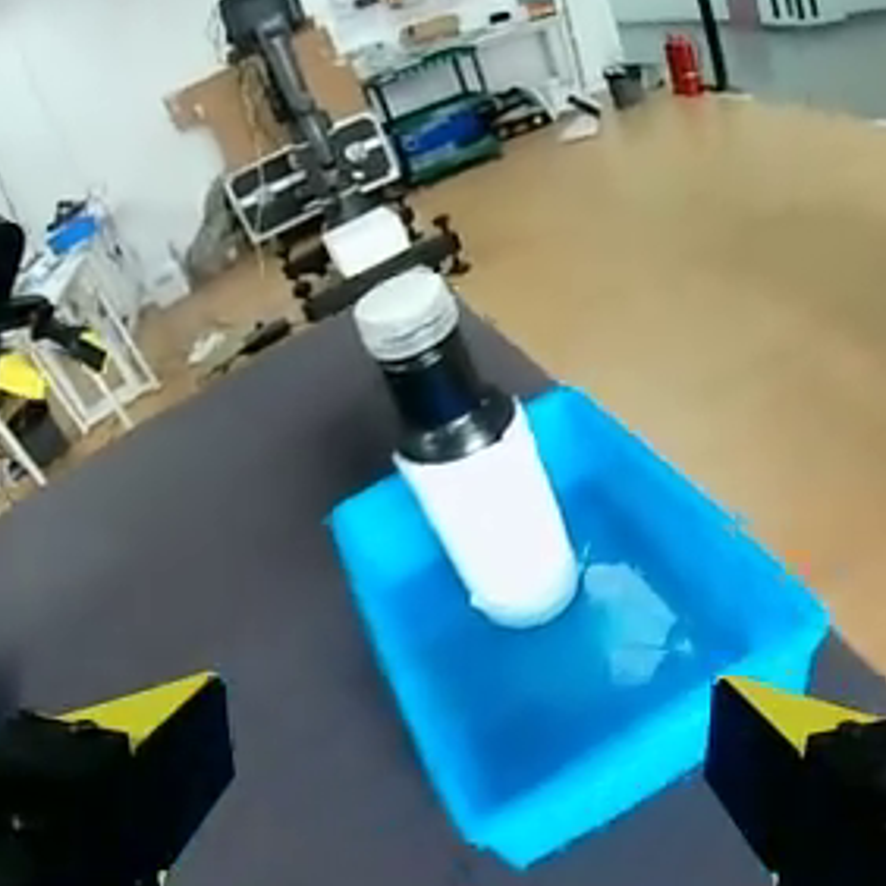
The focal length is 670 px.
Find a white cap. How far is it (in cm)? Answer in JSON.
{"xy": [403, 315], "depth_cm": 26.9}
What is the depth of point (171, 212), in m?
3.662
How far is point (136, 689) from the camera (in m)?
0.425
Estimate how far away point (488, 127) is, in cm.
384.0
